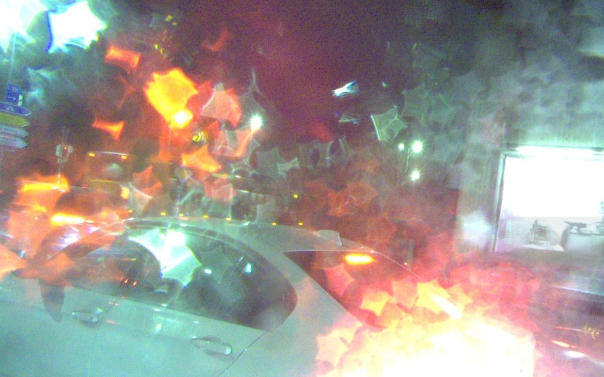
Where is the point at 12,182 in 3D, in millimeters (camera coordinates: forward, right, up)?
(46910, -24938, 375)

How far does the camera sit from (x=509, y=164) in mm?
10426

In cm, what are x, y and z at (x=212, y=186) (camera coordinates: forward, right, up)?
(3023, -510, 5)

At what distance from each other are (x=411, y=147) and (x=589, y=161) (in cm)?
2921

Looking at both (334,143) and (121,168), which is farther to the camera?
(334,143)

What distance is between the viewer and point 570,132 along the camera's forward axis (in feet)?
32.7

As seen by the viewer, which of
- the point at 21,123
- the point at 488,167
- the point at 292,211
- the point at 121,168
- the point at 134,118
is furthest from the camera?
the point at 134,118

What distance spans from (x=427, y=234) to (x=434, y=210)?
1.67 m

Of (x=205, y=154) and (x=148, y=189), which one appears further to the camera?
(x=148, y=189)

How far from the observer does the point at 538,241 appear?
32.6 feet

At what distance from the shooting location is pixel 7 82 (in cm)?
2612

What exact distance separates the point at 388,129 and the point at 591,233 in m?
28.8

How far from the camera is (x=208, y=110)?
64.5 meters

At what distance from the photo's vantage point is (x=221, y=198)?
30920 mm

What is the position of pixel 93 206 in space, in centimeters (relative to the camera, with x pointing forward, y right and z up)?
(945, -369, -32)

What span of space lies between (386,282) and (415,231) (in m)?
12.0

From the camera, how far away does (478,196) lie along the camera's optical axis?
35.7 feet

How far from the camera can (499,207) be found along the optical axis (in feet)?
34.2

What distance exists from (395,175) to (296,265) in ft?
117

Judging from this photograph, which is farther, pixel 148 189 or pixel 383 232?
pixel 148 189

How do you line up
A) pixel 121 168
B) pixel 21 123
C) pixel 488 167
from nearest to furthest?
1. pixel 488 167
2. pixel 121 168
3. pixel 21 123

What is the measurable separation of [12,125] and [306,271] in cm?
2764

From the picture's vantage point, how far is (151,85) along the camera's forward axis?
65.9 m
